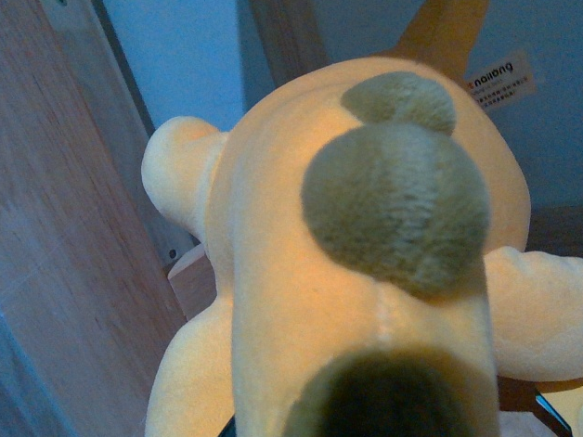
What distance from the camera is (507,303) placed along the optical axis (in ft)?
0.33

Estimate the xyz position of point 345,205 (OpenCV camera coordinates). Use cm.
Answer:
(0.9, -0.2, 6.0)

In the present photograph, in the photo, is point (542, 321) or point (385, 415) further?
point (542, 321)

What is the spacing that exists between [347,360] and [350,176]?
2.9 cm

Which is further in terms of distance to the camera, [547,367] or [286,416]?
[547,367]

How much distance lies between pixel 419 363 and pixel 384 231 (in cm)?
2.2

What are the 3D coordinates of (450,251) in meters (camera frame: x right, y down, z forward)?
(0.026, 0.005, 0.059)

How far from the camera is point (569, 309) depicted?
0.10 metres

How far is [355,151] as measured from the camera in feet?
0.21

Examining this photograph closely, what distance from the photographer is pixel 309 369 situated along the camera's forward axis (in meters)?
0.06

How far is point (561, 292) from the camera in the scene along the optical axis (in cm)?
9.9

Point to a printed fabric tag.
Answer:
[501, 81]

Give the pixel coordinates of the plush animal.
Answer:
[367, 275]

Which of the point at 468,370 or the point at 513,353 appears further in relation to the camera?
the point at 513,353

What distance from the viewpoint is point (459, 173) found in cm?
5.9

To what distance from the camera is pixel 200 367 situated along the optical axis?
0.11 metres

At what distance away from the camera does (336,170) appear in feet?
0.21
